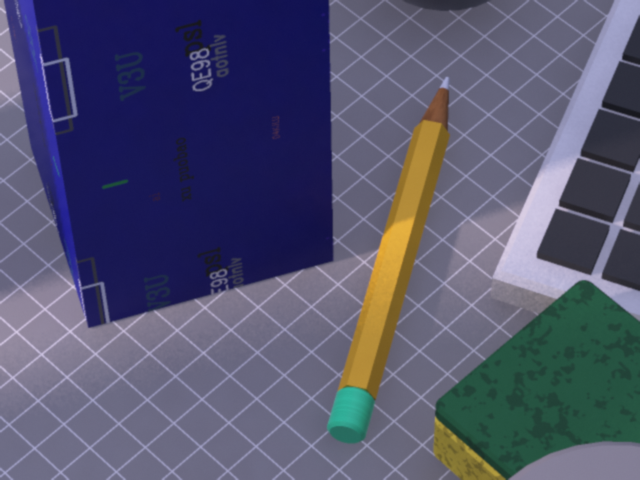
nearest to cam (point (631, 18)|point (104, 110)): point (104, 110)
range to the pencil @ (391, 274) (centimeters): 68.4
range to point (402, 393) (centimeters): 67.3
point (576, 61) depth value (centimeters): 73.9
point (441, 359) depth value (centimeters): 67.9
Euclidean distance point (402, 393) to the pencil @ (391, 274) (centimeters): 3.4
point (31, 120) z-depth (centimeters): 68.8
